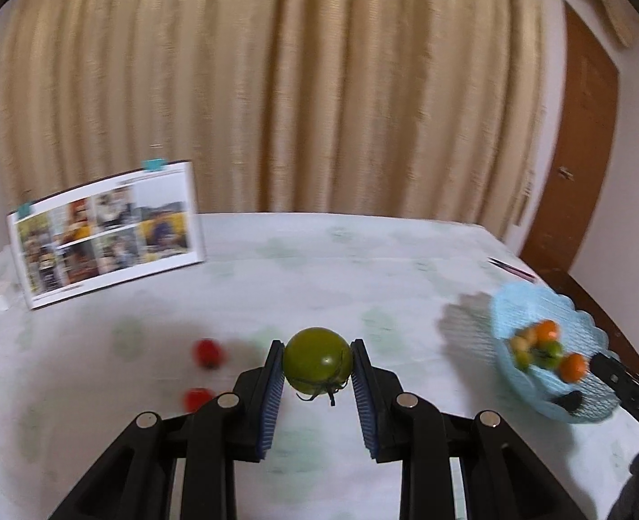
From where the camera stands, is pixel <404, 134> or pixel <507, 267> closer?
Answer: pixel <507, 267>
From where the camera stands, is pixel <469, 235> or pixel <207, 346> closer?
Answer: pixel <207, 346>
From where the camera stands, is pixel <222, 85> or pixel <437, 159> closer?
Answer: pixel <222, 85>
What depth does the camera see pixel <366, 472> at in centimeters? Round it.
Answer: 16
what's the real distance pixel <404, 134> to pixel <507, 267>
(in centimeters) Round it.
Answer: 55
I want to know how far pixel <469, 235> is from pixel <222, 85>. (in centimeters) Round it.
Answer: 71
